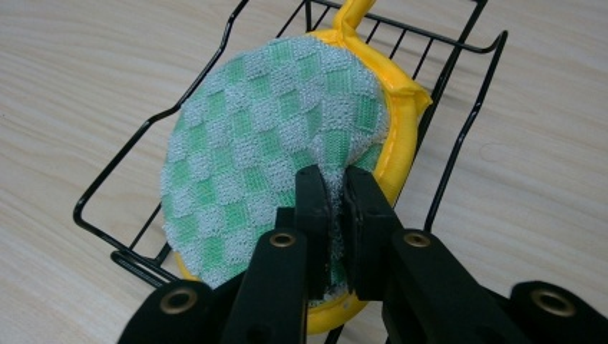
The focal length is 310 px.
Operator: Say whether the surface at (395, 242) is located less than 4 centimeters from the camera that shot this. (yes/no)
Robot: no
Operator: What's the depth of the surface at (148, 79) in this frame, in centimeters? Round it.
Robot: about 24 centimeters
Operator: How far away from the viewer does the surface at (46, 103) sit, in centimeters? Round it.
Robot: about 24 centimeters
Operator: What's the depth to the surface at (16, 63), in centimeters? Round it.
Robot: about 26 centimeters
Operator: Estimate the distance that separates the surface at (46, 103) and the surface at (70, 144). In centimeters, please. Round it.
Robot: about 5 centimeters
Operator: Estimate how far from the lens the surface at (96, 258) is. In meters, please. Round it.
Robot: about 0.19 meters
